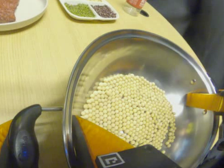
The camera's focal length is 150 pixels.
**Question:** In this picture, how far from the camera is the surface at (46,117), in inches? Digits only.
**Answer:** 7.0

**Question:** Roughly how far is the black loop handle @ (23,144) from the steel pot @ (139,58) in the actual scene, in inches? Digits only.
**Answer:** 8.6

**Question:** Depth to the wooden table @ (23,58), please. Give it in inches. Digits only.
**Answer:** 7.9

**Question:** I want to know how far the steel pot @ (139,58) is from the camera. Give it in inches. Digits only.
**Answer:** 9.9

**Question:** What's the z-distance of the black loop handle @ (23,144) from the camera, in inches? Digits only.
**Answer:** 3.4

